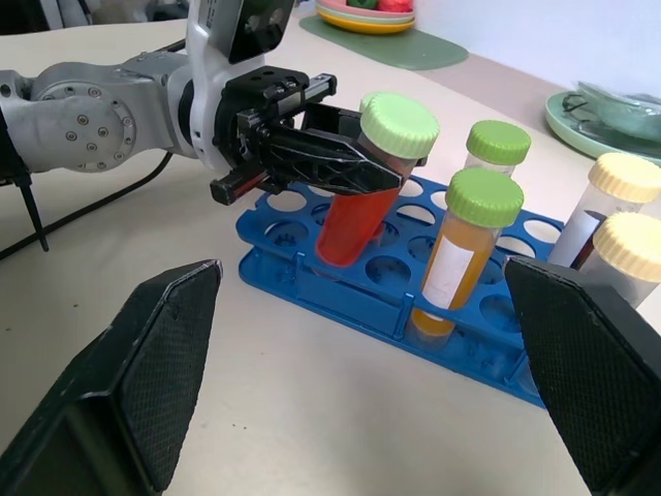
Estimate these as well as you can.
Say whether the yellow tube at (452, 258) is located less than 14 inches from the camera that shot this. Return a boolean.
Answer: true
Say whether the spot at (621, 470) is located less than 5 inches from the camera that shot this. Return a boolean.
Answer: true
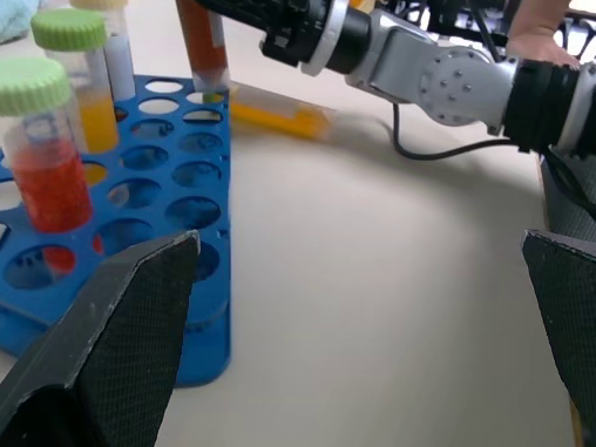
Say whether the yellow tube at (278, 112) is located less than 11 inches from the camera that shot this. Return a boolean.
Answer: false
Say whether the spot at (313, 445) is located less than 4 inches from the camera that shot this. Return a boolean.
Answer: false
